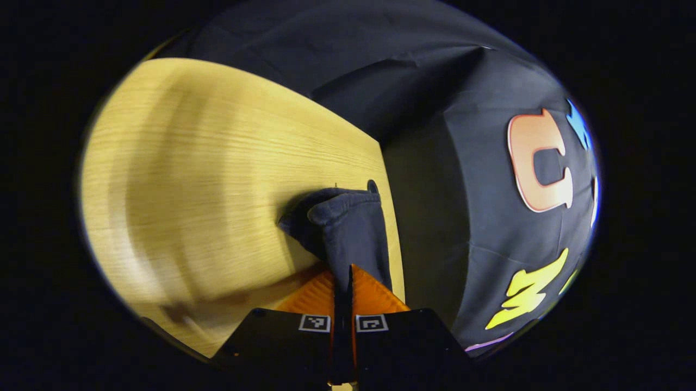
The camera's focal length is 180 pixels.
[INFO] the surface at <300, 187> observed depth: 158 millimetres
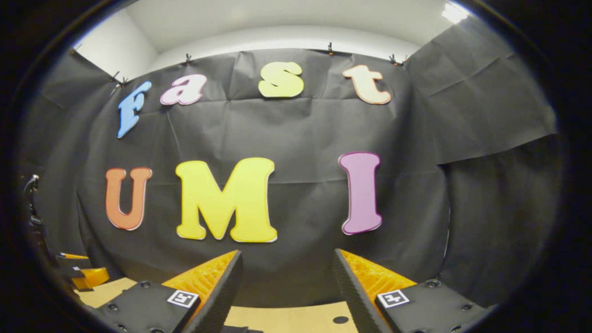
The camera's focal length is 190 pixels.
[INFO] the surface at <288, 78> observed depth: 733 millimetres
